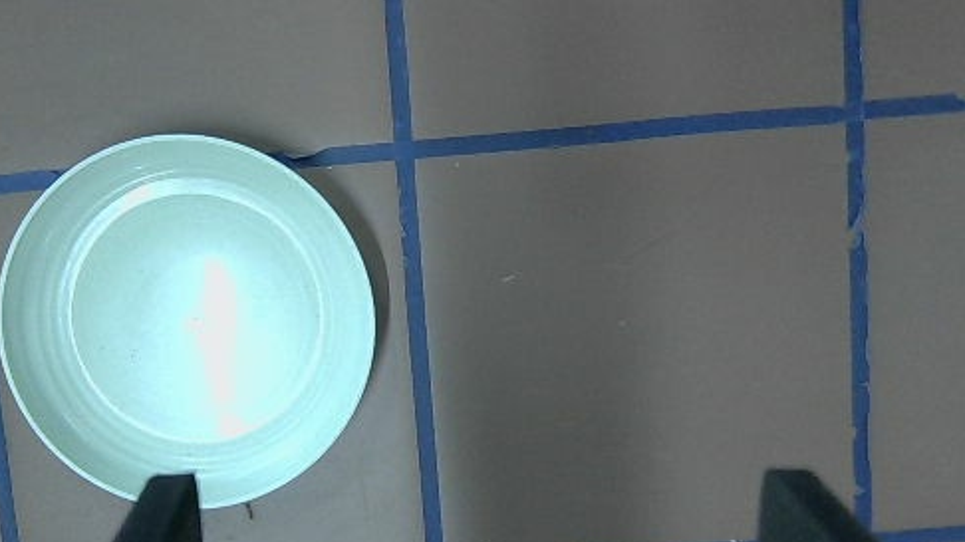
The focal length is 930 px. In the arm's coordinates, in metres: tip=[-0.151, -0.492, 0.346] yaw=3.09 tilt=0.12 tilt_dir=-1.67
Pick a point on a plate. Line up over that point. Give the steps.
Plate: at (185, 294)
Going straight down, the gripper lands at: (445, 282)
Error right in the image ≈ -0.140 m
Error up in the image ≈ -0.004 m
Image right, in the arm's axes = (cos(yaw), sin(yaw)) = (cos(3.09), sin(3.09)) = (-0.999, 0.052)
Image up, in the arm's axes = (-sin(yaw), cos(yaw)) = (-0.052, -0.999)
Move = error right × image right + error up × image up = -0.140 × (-0.999, 0.052) + (-0.004) × (-0.052, -0.999) = (0.140, -0.003) m
New position = tip + move = (-0.151, -0.492) + (0.140, -0.003) = (-0.011, -0.495) m
Distance to move = √(0.140² + (-0.003)²) = 0.140 m
Lined up before the move (within 0.02 m)? 0.140 ≥ 0.02, so no
